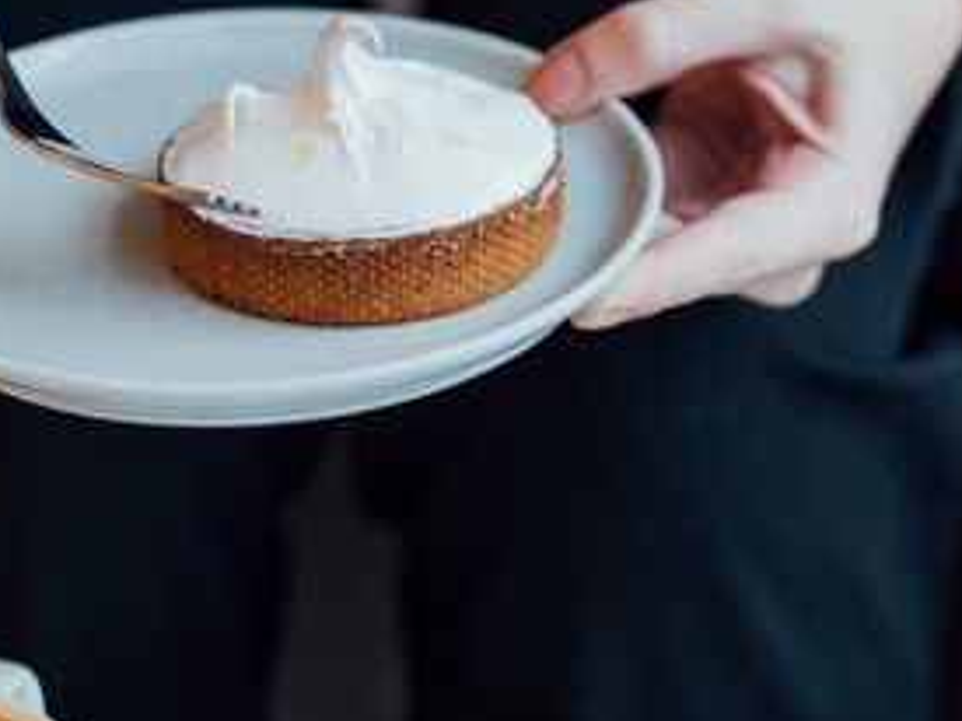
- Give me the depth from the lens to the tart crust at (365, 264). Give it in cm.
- around 78.9 centimetres
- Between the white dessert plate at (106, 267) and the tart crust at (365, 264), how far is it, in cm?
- around 5.9 centimetres
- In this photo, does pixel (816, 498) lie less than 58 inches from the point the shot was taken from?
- yes
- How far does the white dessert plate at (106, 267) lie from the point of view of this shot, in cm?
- around 81.7 centimetres
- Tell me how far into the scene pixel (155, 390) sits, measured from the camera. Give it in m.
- around 0.753 metres
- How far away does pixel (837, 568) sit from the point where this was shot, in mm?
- around 949 millimetres
